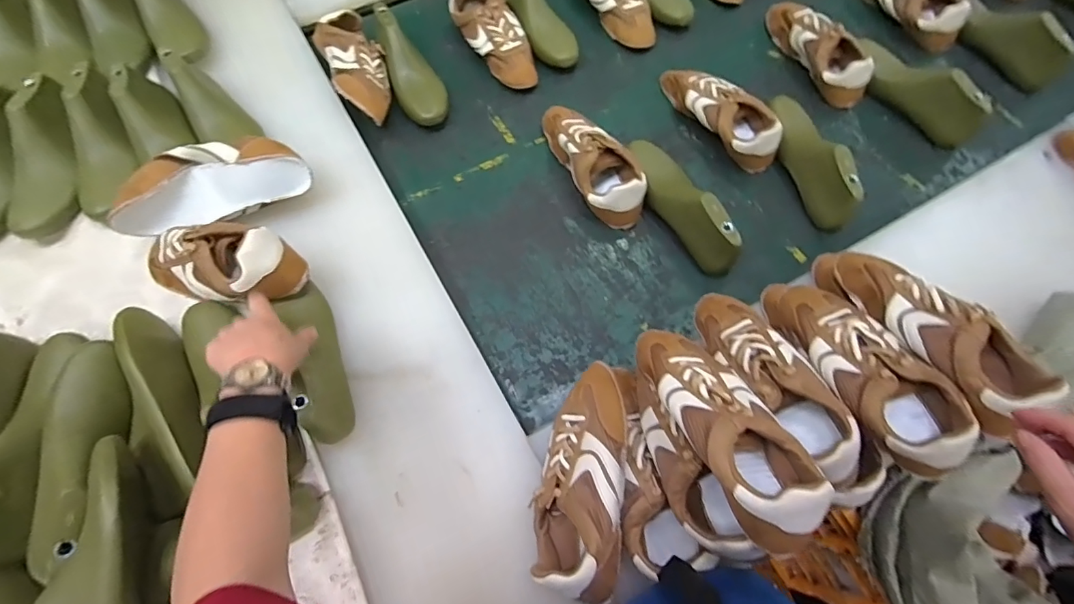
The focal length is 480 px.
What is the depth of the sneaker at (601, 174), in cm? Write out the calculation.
Opposite edges: (555, 105), (635, 225)
True span across the line of sight ≈ 22.5 cm
Span in the image = √((635 - 555)² + (225 - 105)²) = 144 px
Distance = focal length · true span / span in the image = 480 · 22.5 / 144 = 75.0 cm
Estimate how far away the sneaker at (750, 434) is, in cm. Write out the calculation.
Opposite edges: (636, 350), (805, 542)
True span across the line of sight ≈ 24.7 cm
Span in the image = √((805 - 636)² + (542 - 350)²) = 256 px
Distance = focal length · true span / span in the image = 480 · 24.7 / 256 = 46.3 cm
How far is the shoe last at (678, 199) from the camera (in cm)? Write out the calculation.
Opposite edges: (633, 141), (734, 264)
True span across the line of sight ≈ 23.9 cm
Span in the image = √((734 - 633)² + (264 - 141)²) = 159 px
Distance = focal length · true span / span in the image = 480 · 23.9 / 159 = 72.2 cm
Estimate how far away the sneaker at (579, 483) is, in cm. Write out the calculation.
Opposite edges: (596, 361), (585, 603)
True span across the line of sight ≈ 26.4 cm
Span in the image = √((596 - 585)² + (603 - 361)²) = 242 px
Distance = focal length · true span / span in the image = 480 · 26.4 / 242 = 52.4 cm
